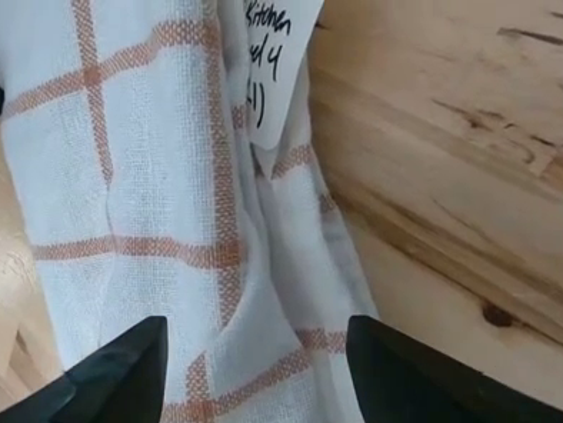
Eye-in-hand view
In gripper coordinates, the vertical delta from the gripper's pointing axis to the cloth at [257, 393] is three centimetres down.
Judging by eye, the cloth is thirteen centimetres from the camera.
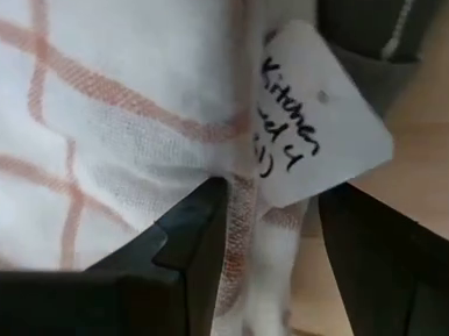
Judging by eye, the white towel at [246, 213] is eleven centimetres from the camera.
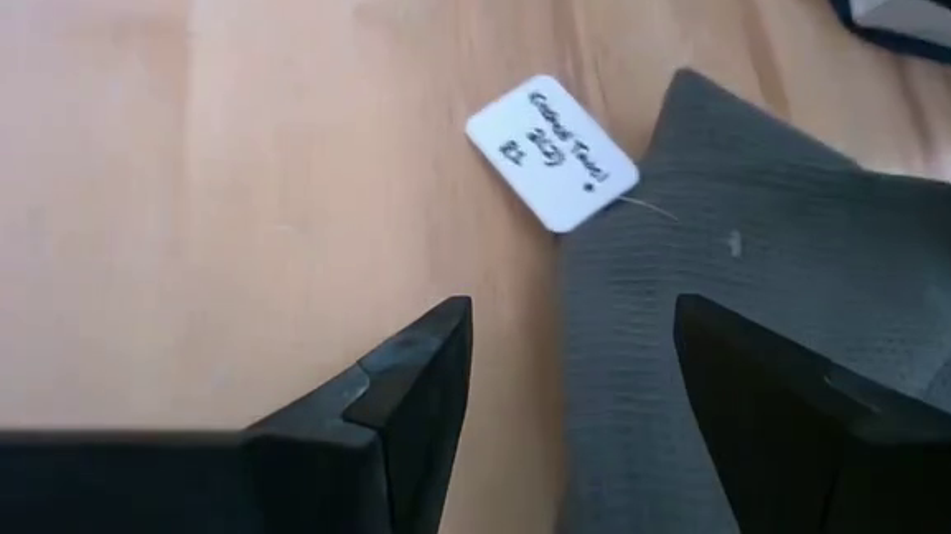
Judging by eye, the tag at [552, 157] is seventeen centimetres from the camera.
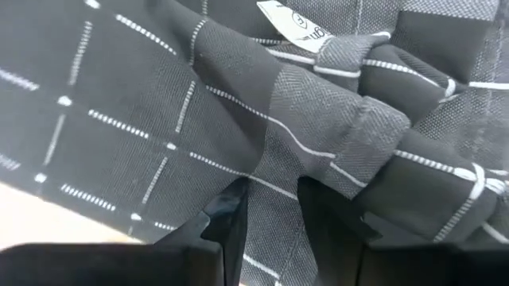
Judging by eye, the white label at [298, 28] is ten centimetres from the camera.
